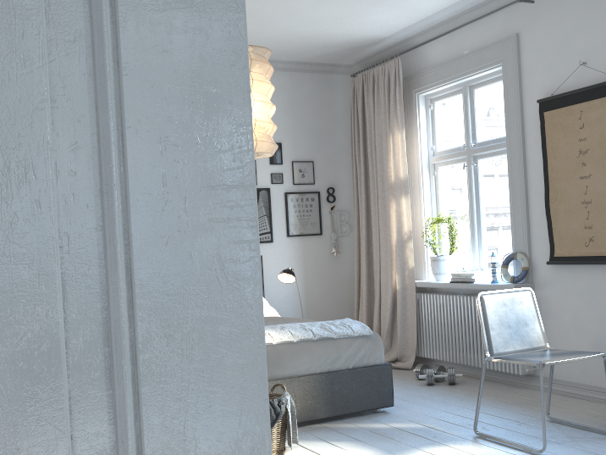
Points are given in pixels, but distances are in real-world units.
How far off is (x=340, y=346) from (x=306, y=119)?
9.97 feet

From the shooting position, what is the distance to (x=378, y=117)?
6.64 metres

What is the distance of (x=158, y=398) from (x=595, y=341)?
4.72 m

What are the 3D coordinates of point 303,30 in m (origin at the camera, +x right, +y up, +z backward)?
(0.00, 1.56, -6.03)

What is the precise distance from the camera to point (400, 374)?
6177 mm

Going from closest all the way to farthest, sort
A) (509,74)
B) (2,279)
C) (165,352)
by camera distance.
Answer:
(2,279)
(165,352)
(509,74)

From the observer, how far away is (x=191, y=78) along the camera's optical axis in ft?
2.24

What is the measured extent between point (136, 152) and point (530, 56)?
201 inches

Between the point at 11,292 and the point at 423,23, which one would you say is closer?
the point at 11,292

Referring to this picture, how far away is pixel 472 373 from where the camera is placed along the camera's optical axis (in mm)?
5925

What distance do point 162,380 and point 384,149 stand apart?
5975 mm

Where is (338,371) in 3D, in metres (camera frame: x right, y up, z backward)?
(0.22, -0.90, -4.69)

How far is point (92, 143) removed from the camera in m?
0.65

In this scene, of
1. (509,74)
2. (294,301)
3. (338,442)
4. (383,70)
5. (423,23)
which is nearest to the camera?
(338,442)

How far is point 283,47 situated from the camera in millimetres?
6477

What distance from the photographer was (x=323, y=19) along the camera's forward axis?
5766 millimetres

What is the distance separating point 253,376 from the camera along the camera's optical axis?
0.69 m

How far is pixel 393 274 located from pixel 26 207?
5952 millimetres

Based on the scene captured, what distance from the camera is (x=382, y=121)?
655 centimetres

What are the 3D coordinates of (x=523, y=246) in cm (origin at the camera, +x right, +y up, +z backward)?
(158, -14, -540)

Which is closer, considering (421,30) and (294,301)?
(421,30)

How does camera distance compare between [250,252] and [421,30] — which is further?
[421,30]

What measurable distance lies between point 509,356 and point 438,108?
2.91m
